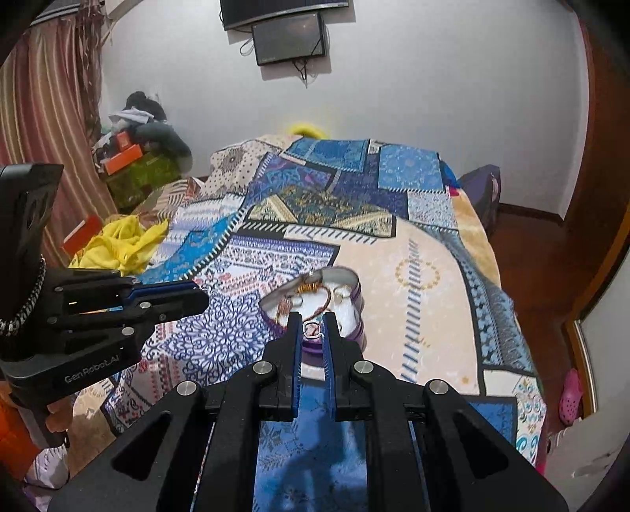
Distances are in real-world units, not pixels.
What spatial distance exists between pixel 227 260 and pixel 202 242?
0.07 meters

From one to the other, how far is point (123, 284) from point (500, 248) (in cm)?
159.7

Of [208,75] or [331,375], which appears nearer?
[331,375]

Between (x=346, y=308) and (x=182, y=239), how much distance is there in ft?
1.67

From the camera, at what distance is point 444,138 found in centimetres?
115.8

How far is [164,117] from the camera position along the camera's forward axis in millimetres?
1371

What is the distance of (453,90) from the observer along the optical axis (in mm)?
940

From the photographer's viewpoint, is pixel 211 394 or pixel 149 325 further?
pixel 149 325

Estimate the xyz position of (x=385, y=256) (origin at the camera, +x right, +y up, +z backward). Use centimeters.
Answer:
(10.0, 0.6, -29.8)

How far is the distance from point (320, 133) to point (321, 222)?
121.1 centimetres

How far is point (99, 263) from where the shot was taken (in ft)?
1.62

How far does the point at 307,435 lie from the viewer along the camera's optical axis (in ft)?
0.48

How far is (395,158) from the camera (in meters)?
0.67

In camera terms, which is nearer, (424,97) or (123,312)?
(123,312)

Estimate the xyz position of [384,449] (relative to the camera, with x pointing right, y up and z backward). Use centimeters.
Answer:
(1.9, -4.7, -4.5)

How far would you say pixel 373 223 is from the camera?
1.179 feet

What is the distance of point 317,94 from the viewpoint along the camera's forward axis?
1177 millimetres

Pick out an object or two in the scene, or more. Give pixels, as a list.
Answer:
- ring (312, 328)
